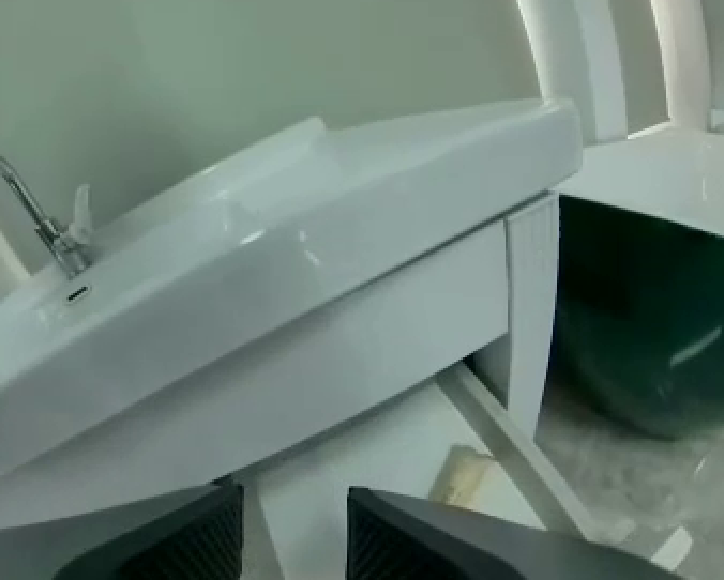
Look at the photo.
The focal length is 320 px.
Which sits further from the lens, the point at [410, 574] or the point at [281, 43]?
point at [281, 43]

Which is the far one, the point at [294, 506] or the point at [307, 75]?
point at [307, 75]

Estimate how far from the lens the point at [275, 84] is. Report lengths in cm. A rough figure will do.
64

